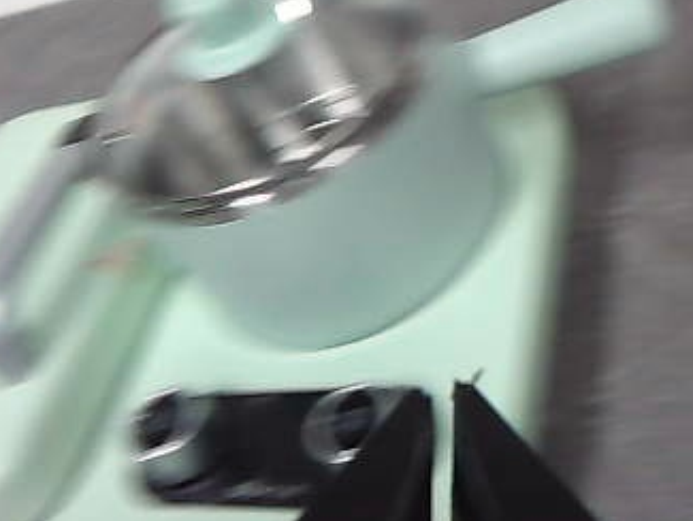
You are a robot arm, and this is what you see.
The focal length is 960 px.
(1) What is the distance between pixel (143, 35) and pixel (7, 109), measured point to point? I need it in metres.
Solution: 0.128
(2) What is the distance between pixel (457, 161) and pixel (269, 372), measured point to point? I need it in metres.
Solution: 0.117
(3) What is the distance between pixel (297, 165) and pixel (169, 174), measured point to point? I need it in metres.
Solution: 0.086
